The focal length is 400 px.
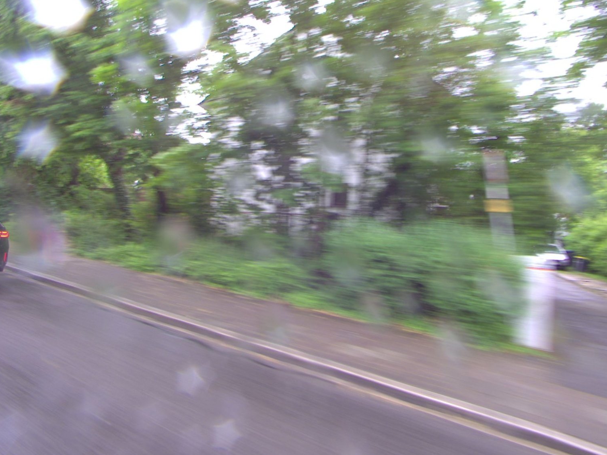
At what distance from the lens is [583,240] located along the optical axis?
23023 millimetres

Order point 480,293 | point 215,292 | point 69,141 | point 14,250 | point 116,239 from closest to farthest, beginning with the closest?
point 480,293, point 14,250, point 215,292, point 69,141, point 116,239

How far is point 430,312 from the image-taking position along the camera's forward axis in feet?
24.2

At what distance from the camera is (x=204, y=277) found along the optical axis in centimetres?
900

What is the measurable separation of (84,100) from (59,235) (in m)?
4.61

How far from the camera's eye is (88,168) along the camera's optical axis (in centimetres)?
1890

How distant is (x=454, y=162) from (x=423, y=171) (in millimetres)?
670

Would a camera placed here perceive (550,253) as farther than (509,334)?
Yes

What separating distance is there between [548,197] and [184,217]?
457 inches

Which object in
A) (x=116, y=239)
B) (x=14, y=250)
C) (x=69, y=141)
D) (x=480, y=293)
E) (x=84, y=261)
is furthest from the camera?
(x=116, y=239)

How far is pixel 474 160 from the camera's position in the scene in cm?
698

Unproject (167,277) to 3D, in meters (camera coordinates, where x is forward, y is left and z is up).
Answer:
(9.38, 3.21, -1.14)

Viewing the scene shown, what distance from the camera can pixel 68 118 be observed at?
953 cm

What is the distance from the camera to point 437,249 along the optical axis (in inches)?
262

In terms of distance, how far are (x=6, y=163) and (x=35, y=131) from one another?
521 cm

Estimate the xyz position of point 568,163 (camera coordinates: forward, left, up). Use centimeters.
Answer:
(855, -572, 133)

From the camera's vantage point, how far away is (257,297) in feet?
26.2

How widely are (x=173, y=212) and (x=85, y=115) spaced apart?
4.71 meters

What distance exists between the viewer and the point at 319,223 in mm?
10229

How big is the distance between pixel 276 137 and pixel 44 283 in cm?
544

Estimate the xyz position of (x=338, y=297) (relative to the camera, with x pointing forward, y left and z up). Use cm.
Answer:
(743, -66, -127)

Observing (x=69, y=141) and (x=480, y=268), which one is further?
(x=69, y=141)

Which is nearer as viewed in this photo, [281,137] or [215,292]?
[281,137]
